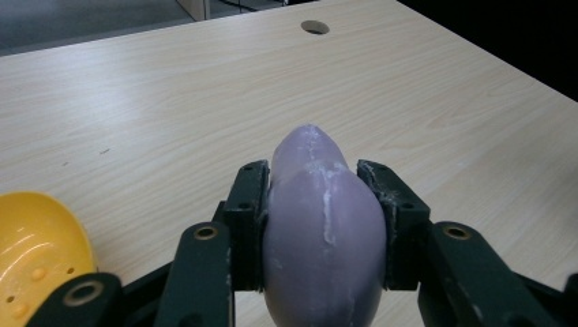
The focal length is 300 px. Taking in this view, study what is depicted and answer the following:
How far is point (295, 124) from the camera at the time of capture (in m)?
0.344

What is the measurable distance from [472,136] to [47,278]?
1.466 feet

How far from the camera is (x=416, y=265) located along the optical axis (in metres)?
0.077

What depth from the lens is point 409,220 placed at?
7.5 cm

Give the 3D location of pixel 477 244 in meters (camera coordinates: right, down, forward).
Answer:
(0.041, 0.018, 0.064)

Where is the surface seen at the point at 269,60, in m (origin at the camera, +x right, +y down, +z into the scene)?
(-0.029, -0.148, 0.423)

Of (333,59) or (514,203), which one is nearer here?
(514,203)

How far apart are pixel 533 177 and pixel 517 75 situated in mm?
251

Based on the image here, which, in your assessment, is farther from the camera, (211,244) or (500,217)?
(500,217)

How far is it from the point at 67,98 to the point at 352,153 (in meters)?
0.319

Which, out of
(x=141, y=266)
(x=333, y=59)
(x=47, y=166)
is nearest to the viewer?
(x=141, y=266)

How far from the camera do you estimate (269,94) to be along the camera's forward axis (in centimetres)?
37.3

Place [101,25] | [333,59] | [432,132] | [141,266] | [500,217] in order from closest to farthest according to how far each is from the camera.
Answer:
[141,266], [500,217], [432,132], [333,59], [101,25]

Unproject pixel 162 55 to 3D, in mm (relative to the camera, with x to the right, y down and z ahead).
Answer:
(-170, -147, 397)

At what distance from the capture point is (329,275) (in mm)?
66

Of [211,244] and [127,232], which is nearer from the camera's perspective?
[211,244]

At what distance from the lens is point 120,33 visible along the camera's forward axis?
176.0cm

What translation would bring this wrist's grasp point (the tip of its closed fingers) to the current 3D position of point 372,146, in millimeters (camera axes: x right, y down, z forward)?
(86, -27, 226)

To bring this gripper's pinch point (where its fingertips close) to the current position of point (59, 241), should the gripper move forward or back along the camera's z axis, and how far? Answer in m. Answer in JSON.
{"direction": "forward", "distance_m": 0.086}

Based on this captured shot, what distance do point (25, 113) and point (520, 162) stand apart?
55.7 cm

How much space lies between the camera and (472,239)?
6.6 centimetres

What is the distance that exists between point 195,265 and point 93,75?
15.13 inches

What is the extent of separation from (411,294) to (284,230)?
212mm

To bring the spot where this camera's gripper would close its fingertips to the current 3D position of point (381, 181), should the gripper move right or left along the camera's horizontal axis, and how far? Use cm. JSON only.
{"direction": "right", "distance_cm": 1.8}

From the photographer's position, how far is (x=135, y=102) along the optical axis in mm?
333

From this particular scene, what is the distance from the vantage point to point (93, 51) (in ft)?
1.255

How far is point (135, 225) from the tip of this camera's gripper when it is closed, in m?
0.191
